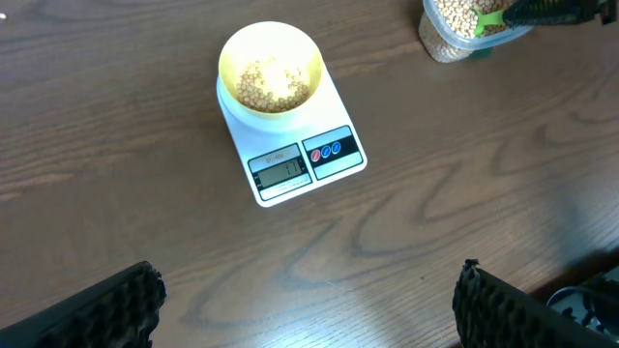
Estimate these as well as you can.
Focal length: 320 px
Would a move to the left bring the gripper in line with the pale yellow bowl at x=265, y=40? yep
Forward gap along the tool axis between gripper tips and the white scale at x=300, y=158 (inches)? ~11.6 in
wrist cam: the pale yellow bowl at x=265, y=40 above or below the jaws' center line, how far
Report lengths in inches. 2.0 in up
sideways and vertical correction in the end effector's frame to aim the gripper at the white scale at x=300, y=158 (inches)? 0.6 in left and 3.3 in down
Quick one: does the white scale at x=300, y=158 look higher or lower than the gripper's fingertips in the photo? higher
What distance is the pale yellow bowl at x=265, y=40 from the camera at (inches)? ~14.9 in
